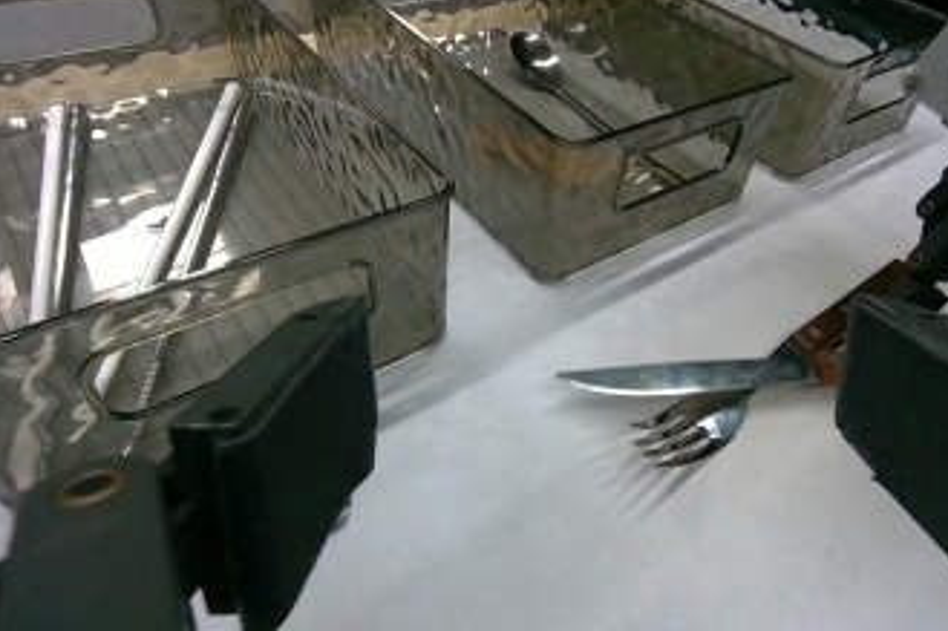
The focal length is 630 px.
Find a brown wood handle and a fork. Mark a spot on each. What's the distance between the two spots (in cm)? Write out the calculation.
Brown wood handle: at (816, 338), depth ≈ 27.3 cm
Fork: at (695, 424), depth ≈ 24.3 cm
Gap in the image plane ≈ 6.7 cm
Depth gap = 27.3 − 24.3 = 3.0 cm
Distance = √(gap in the image plane² + depth gap²) = √(6.7² + 3.0²) = 7.3 cm
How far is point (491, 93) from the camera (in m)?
0.265
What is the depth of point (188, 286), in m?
0.168
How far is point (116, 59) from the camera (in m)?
0.349
